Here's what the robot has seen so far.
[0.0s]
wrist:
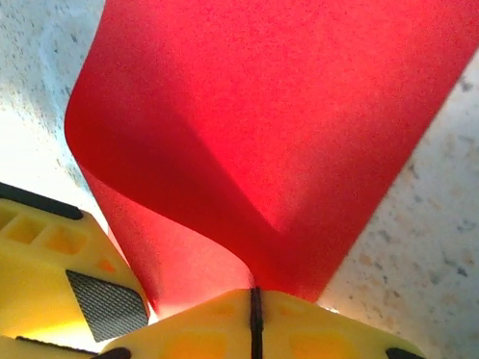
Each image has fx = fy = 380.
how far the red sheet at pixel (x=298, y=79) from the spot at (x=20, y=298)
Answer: 10.3 cm
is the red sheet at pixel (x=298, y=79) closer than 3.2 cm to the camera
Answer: no
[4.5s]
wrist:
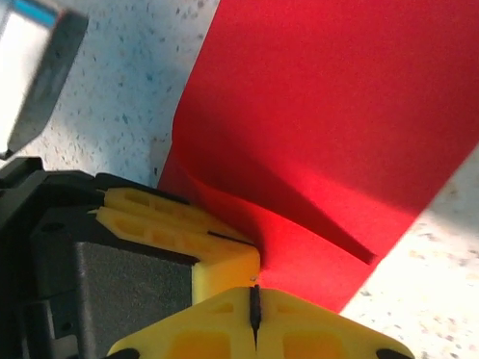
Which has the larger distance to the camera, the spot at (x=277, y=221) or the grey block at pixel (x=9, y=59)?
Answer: the spot at (x=277, y=221)
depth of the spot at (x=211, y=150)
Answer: 15.4 cm
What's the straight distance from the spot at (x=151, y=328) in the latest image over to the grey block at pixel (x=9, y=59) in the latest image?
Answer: 7.2 cm
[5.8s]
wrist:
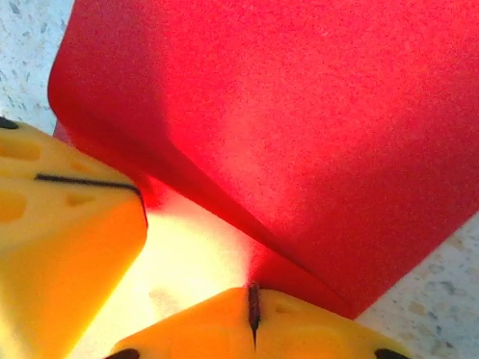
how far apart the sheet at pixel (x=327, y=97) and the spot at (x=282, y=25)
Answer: 1.5 cm
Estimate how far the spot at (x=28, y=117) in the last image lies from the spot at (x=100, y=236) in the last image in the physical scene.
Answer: 6.9 cm
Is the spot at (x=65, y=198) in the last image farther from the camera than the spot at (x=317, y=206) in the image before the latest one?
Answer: no
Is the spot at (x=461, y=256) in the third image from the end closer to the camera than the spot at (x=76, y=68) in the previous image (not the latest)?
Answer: yes
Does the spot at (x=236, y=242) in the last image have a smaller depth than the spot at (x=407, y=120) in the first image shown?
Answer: no
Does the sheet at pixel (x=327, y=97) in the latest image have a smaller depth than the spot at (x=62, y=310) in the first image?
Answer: yes
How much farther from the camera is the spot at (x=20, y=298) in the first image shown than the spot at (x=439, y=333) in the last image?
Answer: 4.3 cm
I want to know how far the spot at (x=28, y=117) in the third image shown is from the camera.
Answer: 12.1 cm
